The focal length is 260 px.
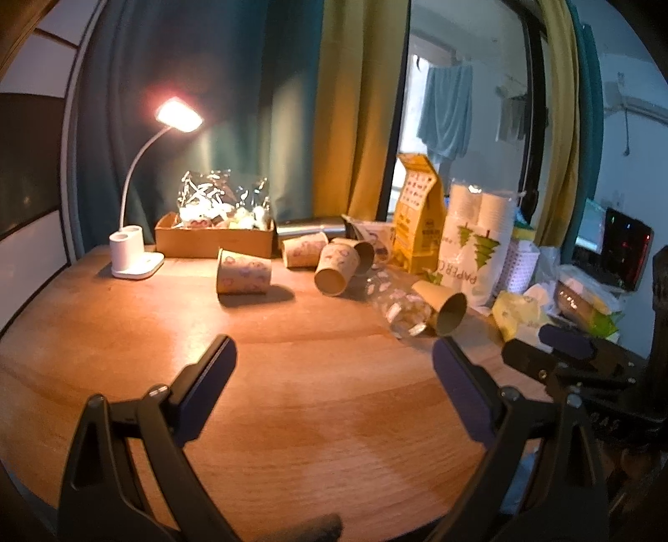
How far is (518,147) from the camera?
1.473 m

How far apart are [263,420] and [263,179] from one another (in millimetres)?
538

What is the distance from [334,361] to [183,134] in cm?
54.2

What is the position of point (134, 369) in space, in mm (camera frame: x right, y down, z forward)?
(-217, 107, 205)

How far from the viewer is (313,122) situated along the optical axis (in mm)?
467

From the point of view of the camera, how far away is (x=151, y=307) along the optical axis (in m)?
0.310

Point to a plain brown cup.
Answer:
(445, 307)

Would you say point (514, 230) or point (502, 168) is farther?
point (502, 168)

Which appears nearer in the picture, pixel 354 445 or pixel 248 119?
pixel 354 445

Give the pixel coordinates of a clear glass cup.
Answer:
[399, 307]

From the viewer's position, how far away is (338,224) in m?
0.569

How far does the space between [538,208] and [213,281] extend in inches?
52.87

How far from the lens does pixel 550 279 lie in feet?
1.342

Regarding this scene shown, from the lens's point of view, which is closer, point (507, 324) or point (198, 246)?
point (507, 324)

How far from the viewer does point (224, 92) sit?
43.6 centimetres

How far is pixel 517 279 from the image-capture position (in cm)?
43.3

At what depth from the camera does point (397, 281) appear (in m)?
0.367

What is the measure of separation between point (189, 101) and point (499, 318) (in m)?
0.752

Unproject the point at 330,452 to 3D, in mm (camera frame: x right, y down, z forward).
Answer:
(-1, 152, 177)
